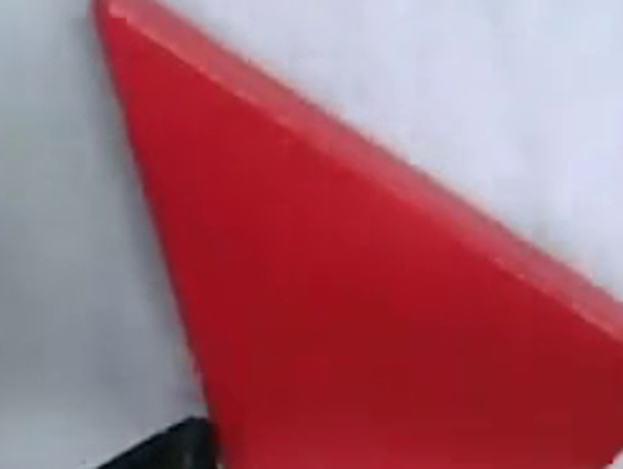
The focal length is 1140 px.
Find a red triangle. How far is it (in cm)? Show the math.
Pixel: (376, 379)
Edge pixels: (198, 373), (569, 267)
Apparent size = sqrt((569 - 198)**2 + (373 - 267)**2) = 386 px
True size ~ 4.0 cm
Distance from the camera = focal length * true size / apparent size = 1140 * 4.0 / 386 = 11.8 cm
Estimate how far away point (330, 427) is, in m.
0.122
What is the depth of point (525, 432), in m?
0.118
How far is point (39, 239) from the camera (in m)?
0.121
